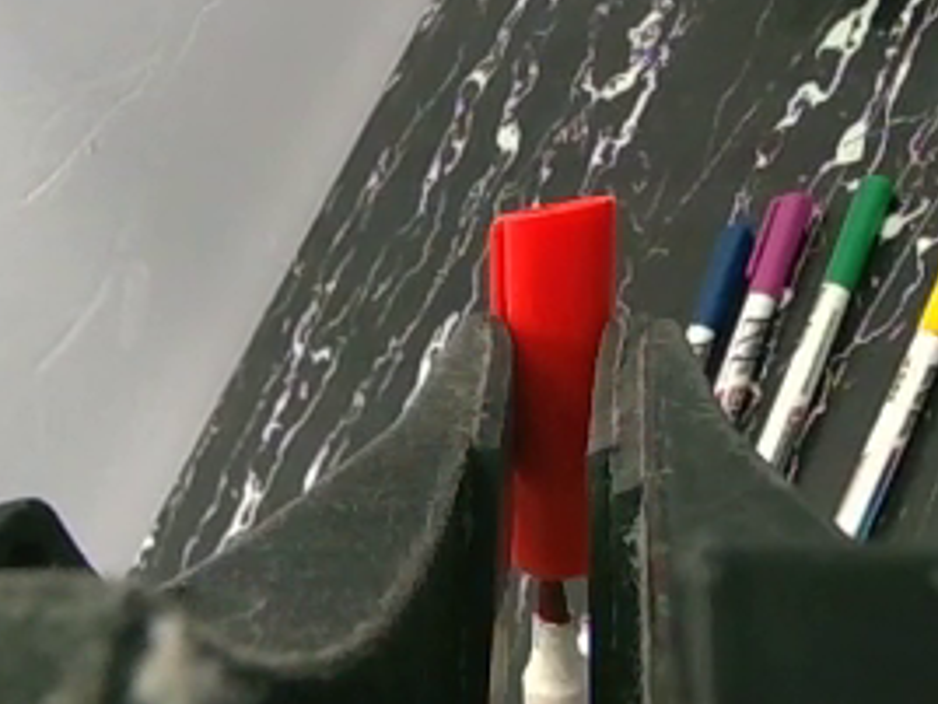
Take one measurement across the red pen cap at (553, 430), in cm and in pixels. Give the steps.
Real size ≈ 4.0 cm
Opposite edges: (553, 204), (553, 576)
Size in pixels = 576 - 204 = 372 px
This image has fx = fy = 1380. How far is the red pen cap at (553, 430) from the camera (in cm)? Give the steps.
Depth = focal length × real size / size in pixels = 1380 × 4.0 / 372 = 14.8 cm
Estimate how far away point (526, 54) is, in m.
0.739
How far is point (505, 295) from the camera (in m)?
0.143
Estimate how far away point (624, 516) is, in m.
0.091
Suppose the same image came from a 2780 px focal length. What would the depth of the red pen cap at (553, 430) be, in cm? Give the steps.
Depth = focal length × real size / size in pixels = 2780 × 4.0 / 372 = 29.9 cm
